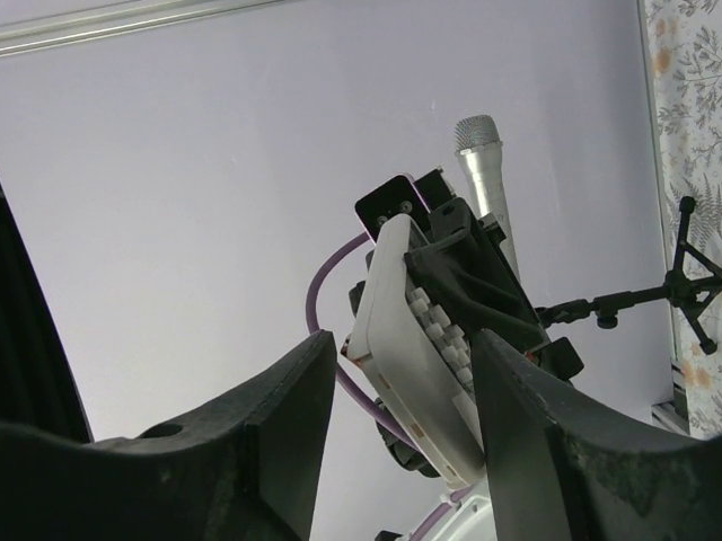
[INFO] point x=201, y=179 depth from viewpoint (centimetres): 75.3
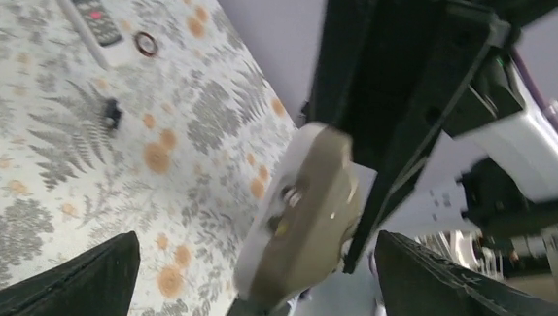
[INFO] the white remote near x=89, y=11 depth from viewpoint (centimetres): 55.1
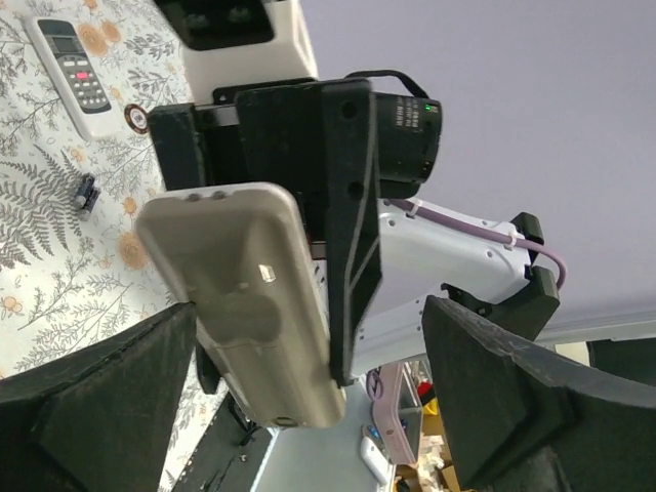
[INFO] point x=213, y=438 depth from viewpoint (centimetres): 55.7
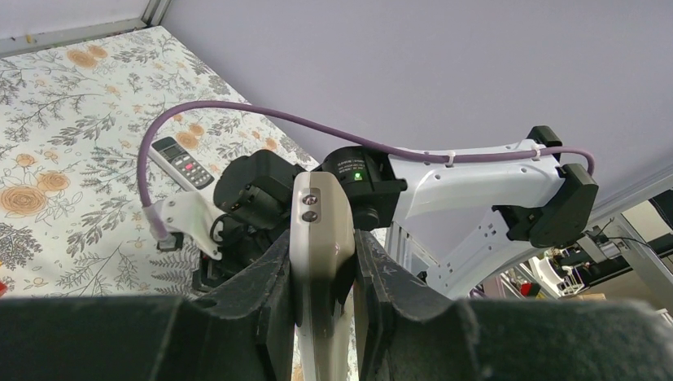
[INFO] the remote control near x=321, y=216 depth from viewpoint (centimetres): 11.5
